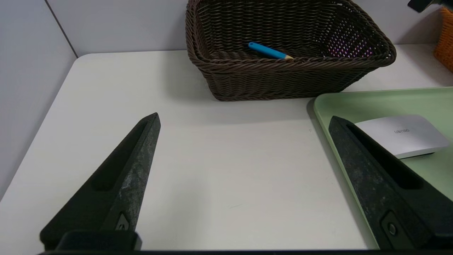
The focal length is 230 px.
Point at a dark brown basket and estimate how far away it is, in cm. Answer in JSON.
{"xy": [324, 32], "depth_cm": 44.8}
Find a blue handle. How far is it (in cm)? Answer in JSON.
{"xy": [257, 47], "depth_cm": 43.7}
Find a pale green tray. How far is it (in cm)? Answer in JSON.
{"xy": [359, 106], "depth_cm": 38.3}
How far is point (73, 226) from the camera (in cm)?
6.2
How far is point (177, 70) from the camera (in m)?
0.44
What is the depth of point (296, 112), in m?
0.38
